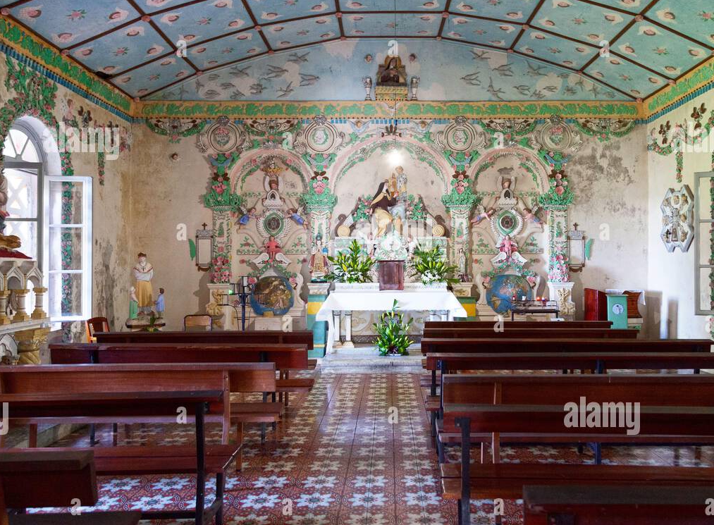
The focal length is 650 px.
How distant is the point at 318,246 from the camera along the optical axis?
13.8m

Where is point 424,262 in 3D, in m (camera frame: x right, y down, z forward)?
(1.34, 0.00, 12.66)

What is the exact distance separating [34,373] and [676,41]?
1040cm

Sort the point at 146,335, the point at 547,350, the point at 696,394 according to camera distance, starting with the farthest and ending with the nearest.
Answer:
the point at 146,335 → the point at 547,350 → the point at 696,394

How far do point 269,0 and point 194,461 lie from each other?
8.67 m

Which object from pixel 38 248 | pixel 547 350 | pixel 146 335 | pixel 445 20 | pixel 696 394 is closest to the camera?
pixel 696 394

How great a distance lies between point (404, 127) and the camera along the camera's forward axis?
13924mm

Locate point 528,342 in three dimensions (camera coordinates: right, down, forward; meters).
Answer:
(1.69, 0.79, 6.26)

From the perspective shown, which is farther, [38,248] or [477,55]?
[477,55]

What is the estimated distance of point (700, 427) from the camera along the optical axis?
315 centimetres

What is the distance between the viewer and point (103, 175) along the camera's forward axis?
1239cm

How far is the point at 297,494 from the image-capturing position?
468cm

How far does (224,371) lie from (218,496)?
813mm

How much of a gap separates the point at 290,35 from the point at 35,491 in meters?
11.3

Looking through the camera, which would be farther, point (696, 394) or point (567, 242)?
point (567, 242)

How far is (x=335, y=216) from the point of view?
1421 centimetres

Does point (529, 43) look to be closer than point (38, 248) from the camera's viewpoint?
No

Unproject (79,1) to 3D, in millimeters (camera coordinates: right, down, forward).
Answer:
(-3827, -3604, 9176)

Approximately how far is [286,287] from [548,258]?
5674 mm

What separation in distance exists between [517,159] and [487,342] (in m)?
8.48

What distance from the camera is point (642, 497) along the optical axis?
2.27 m

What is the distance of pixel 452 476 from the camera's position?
3.80 metres

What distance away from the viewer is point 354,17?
39.8ft
